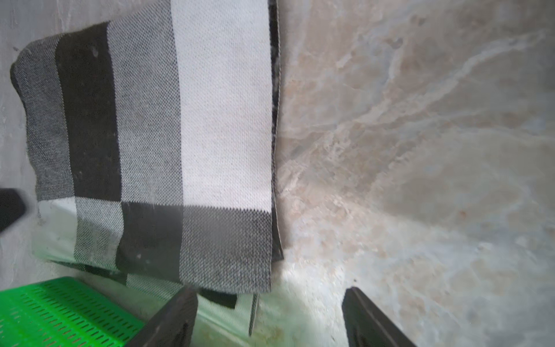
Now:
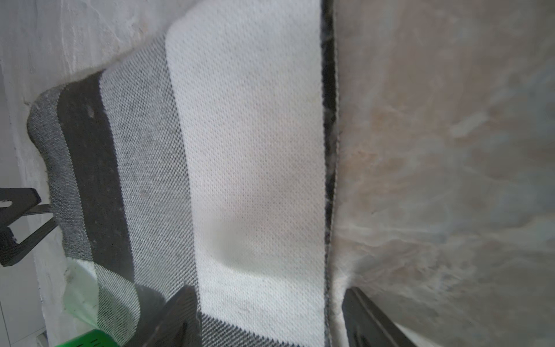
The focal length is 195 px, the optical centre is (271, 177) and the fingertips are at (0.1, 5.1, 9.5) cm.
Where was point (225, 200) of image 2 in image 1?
[207, 111]
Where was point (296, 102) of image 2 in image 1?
[255, 43]
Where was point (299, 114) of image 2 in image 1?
[256, 50]
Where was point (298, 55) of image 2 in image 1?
[256, 13]
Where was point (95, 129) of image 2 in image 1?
[97, 68]
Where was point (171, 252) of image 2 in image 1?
[160, 162]
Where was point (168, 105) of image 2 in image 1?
[168, 44]
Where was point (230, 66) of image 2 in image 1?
[215, 17]
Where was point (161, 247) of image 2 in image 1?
[151, 161]
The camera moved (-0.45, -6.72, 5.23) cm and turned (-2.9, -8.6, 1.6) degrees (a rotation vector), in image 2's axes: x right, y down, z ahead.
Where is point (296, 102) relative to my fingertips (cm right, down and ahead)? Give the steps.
Same point in image 1: (255, 43)
Lens distortion: small, but non-square pixels can throw off triangulation
Depth ≈ 8.8 cm
Right of the camera ≈ 1.1 cm
Down from the camera ≈ -3.2 cm
Offset = (right, down, depth) − fingertips = (1.1, -3.2, 8.8) − (0.1, 5.1, 9.5) = (1.0, -8.3, -0.7) cm
Between the fingers? no
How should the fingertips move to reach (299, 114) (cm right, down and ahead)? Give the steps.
Same point in image 1: (256, 50)
Lens distortion: small, but non-square pixels can throw off triangulation
Depth ≈ 9.0 cm
Right of the camera ≈ 1.3 cm
Down from the camera ≈ -2.7 cm
Offset = (right, down, depth) − fingertips = (1.3, -2.7, 9.0) − (0.1, 5.1, 9.5) = (1.2, -7.8, -0.5) cm
Between the fingers? no
